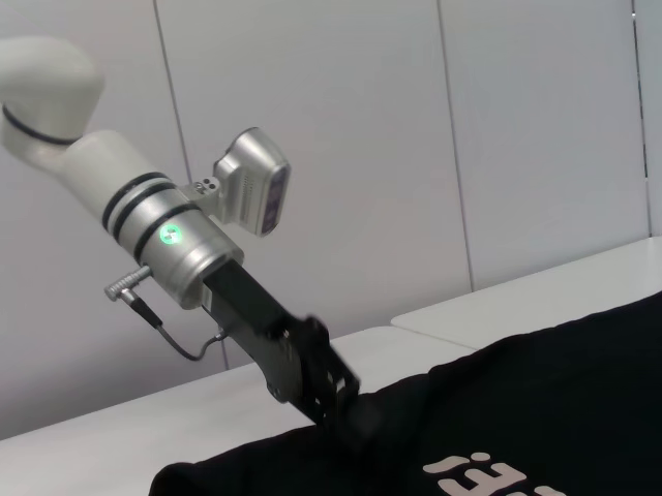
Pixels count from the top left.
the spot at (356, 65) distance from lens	86 cm
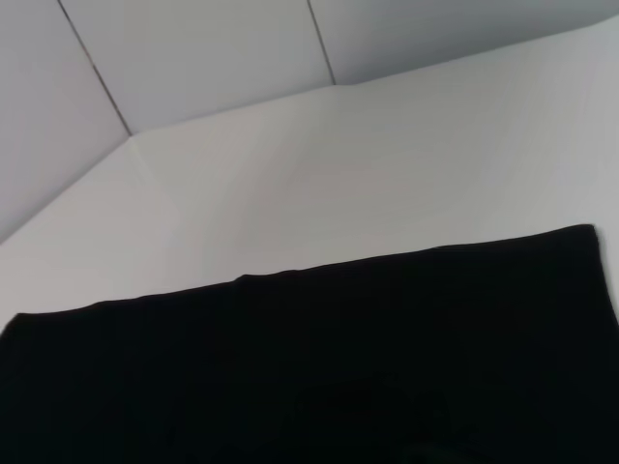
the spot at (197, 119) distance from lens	103 cm
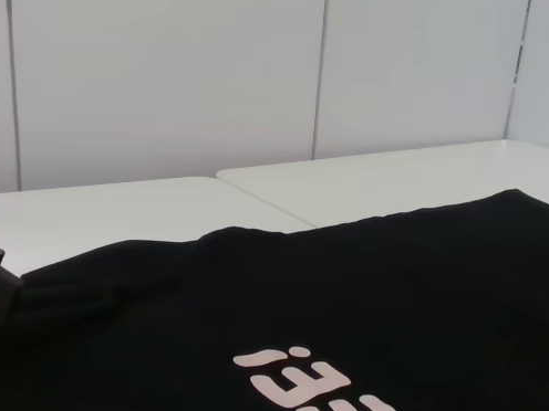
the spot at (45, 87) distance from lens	75 cm
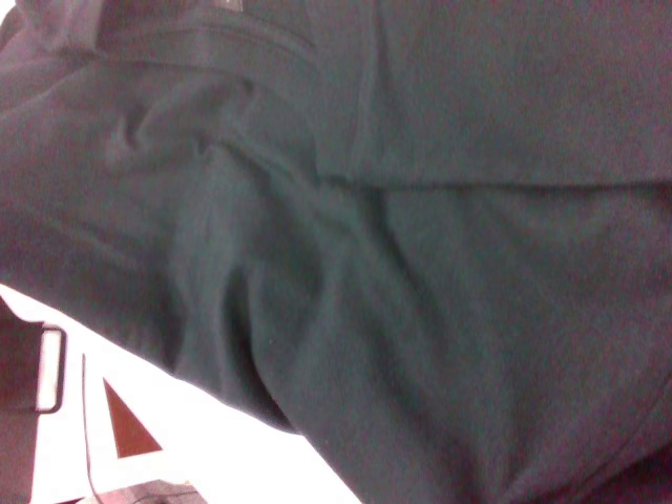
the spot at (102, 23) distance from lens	37 cm
